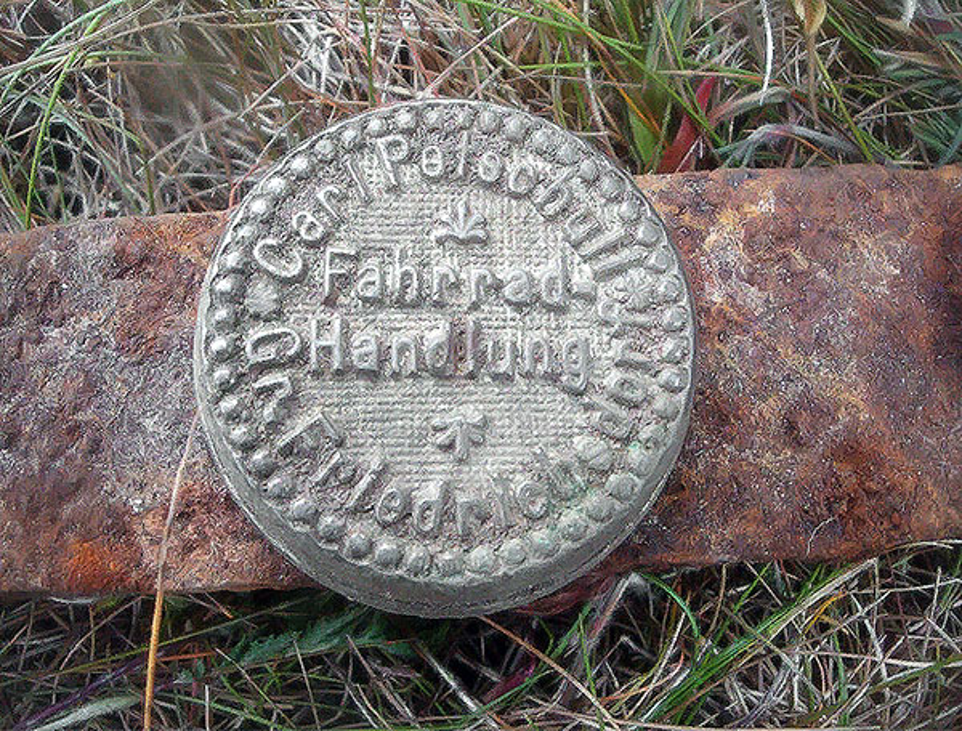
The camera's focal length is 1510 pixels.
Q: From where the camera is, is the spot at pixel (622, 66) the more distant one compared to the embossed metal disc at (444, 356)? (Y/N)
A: Y
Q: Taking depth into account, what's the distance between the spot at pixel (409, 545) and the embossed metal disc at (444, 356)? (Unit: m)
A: 0.015 m
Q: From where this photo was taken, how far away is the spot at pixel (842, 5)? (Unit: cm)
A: 15.1 cm
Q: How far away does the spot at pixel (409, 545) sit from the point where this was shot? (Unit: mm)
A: 116 mm
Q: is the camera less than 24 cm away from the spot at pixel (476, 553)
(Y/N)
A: Y
